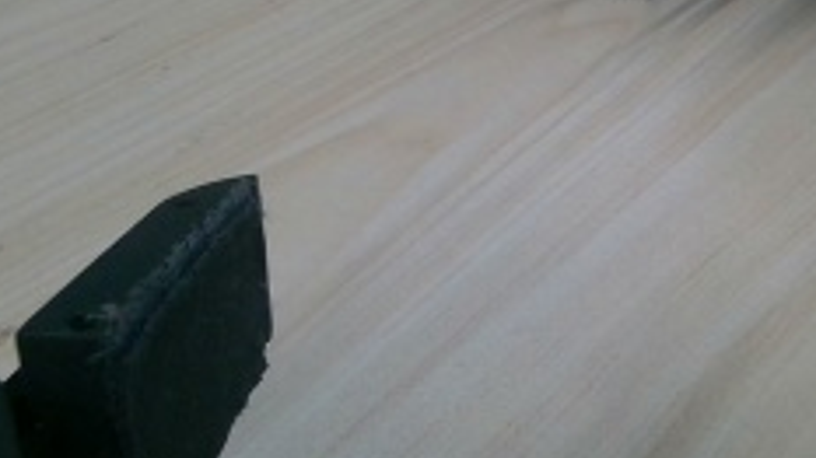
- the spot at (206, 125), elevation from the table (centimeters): 0.0
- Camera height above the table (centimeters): 15.9
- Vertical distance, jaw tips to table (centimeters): 6.7
